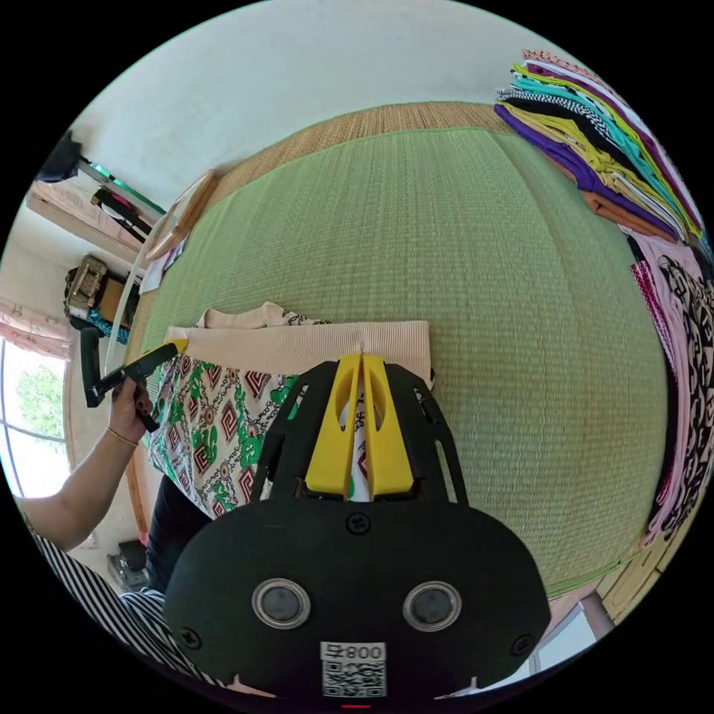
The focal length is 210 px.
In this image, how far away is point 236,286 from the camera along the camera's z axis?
240mm

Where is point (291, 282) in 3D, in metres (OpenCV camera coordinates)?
(-0.076, -0.088, 0.216)

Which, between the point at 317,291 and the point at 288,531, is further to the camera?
the point at 317,291

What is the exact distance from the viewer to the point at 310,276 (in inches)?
8.31

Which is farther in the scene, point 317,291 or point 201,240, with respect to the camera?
point 201,240

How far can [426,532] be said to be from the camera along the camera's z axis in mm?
42

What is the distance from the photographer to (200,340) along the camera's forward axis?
0.225 m

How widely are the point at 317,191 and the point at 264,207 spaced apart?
99 mm

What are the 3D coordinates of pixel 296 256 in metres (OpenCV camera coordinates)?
(-0.075, -0.125, 0.223)

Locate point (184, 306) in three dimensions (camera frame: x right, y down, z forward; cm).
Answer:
(-29.5, -9.4, 27.1)

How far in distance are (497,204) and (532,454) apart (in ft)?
0.821

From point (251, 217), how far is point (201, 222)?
0.221 m

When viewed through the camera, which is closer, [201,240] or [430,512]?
[430,512]

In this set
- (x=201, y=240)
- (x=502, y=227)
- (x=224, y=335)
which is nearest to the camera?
(x=502, y=227)

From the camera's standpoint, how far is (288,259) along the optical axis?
0.740 ft

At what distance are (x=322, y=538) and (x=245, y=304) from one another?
0.837ft

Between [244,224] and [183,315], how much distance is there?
7.18 inches

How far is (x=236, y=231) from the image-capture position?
276 mm

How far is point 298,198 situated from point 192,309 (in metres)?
0.241

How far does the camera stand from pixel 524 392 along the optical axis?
0.127m

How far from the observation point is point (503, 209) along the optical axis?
0.157 m

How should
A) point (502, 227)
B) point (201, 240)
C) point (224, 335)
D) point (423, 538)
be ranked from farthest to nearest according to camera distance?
point (201, 240) → point (224, 335) → point (502, 227) → point (423, 538)

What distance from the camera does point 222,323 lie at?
21.9 centimetres
